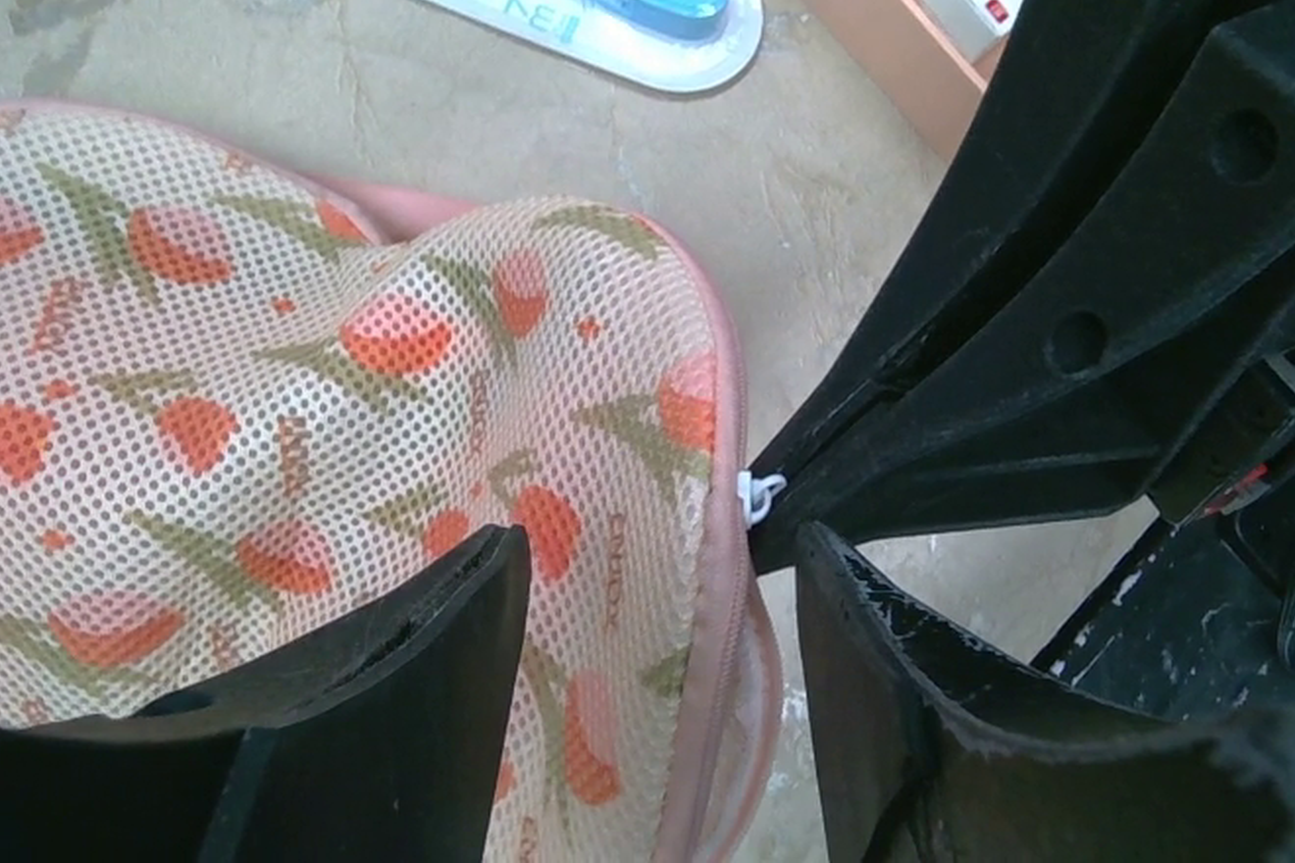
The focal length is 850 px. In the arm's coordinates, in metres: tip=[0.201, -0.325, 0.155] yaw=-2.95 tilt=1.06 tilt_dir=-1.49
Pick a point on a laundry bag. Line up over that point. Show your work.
Laundry bag: pixel (224, 381)
Going straight down, the gripper lands at: (656, 538)
Offset right in the image ≈ -0.100 m
Offset up in the image ≈ 0.041 m
Image right, in the arm's axes = (cos(yaw), sin(yaw)) = (cos(-2.95), sin(-2.95)) = (-0.982, -0.190)
Image up, in the arm's axes = (-sin(yaw), cos(yaw)) = (0.190, -0.982)
Move = offset right × image right + offset up × image up = -0.100 × (-0.982, -0.190) + 0.041 × (0.190, -0.982) = (0.106, -0.021) m
Goal = tip + move = (0.201, -0.325) + (0.106, -0.021) = (0.307, -0.346) m
Length of the move = √(0.106² + (-0.021)²) = 0.108 m
Lined up to begin with (within 0.02 m)? 0.108 ≥ 0.02, so no
